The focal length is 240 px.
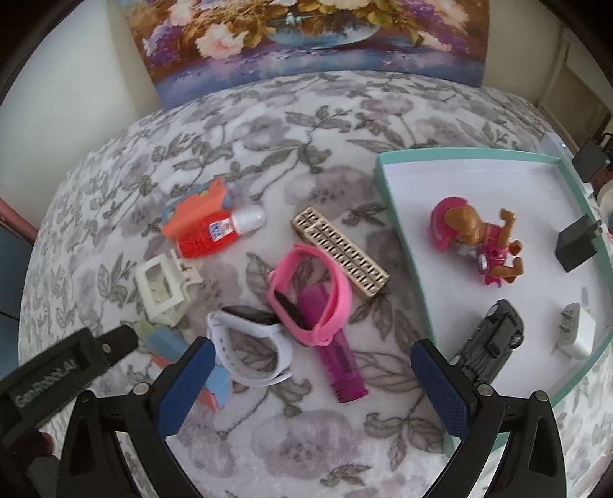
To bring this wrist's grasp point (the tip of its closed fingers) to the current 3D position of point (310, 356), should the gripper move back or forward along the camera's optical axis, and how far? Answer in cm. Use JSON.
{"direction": "forward", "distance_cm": 2.1}

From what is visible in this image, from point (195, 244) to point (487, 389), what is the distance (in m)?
0.20

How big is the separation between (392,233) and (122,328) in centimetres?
20.3

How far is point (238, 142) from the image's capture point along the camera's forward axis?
0.753 ft

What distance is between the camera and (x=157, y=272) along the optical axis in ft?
0.54

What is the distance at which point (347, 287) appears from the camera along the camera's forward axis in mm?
136

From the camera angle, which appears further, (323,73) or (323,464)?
(323,73)

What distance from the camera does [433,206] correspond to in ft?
0.56

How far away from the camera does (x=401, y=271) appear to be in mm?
161

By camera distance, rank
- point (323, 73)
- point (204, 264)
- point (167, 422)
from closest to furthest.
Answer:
point (167, 422)
point (204, 264)
point (323, 73)

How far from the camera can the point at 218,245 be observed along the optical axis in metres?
0.18

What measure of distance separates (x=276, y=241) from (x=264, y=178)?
69 millimetres

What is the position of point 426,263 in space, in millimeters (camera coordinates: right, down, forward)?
(84, -5, 158)

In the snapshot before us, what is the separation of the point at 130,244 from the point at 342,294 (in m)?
0.23

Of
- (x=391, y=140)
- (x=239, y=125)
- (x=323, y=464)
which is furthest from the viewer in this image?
(x=239, y=125)

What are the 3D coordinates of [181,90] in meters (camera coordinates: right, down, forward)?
(-0.231, -0.322, 0.282)

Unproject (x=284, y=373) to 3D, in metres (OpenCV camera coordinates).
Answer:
(-0.018, 0.069, 0.147)

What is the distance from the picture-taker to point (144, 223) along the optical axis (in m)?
0.21

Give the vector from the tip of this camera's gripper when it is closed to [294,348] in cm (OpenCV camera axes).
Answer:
(-1.2, 1.7, 2.4)

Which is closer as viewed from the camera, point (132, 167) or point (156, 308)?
point (156, 308)

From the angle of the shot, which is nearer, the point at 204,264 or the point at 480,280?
the point at 480,280

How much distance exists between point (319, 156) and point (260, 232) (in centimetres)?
9.4

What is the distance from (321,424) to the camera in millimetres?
133

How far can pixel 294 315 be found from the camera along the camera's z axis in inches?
5.50

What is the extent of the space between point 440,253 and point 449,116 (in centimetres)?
20.8

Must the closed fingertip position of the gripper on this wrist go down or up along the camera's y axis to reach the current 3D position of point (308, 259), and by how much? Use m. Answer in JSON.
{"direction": "up", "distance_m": 0.044}

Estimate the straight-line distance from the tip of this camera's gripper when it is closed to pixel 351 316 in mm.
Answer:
38
